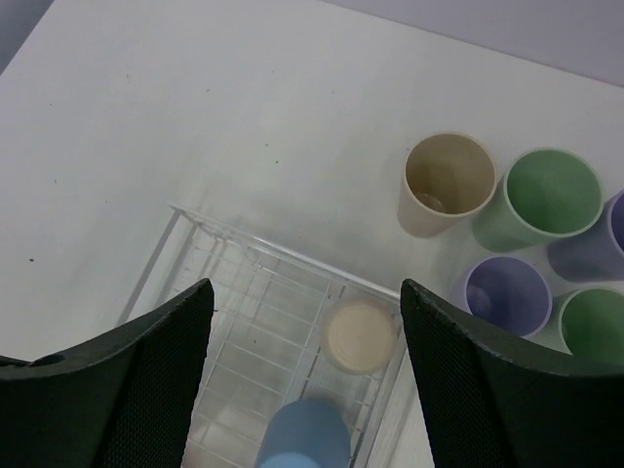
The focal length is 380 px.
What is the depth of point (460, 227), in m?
0.470
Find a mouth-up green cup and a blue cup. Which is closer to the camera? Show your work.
Mouth-up green cup: at (547, 200), depth ≈ 40.1 cm
Blue cup: at (306, 436), depth ≈ 29.6 cm
Compare the depths: 29.6 < 40.1
Closer to the camera: blue cup
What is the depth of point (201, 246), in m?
0.489
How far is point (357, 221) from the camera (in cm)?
48.2
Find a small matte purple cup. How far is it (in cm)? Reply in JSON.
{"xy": [503, 292], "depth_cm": 41.2}
